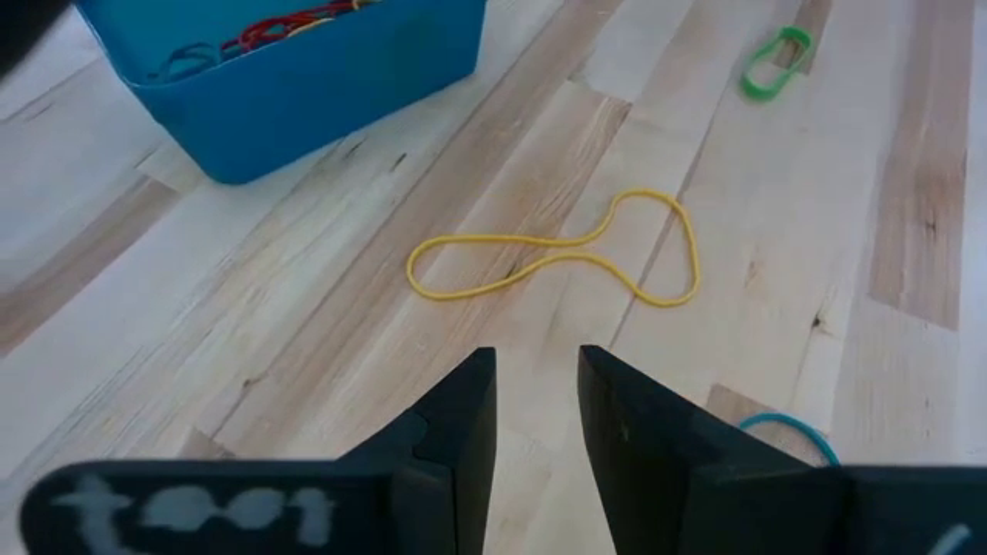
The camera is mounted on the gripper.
How far does the camera sit from the teal bin @ [252, 113]? Use cm. Just the number.
Answer:
22
Side offset from my fingertips to the teal bin @ [252, 113]? Use cm. Just the number. Use signs: + is right.
Answer:
-12
